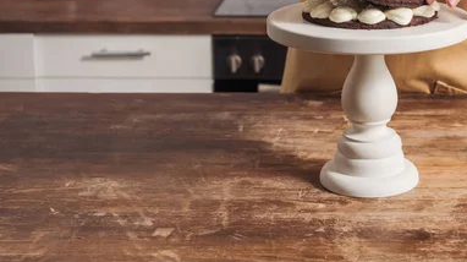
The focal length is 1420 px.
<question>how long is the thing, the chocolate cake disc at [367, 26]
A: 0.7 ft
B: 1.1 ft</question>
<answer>A</answer>
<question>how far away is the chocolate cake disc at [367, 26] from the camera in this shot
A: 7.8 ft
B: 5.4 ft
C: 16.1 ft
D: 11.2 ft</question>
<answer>A</answer>
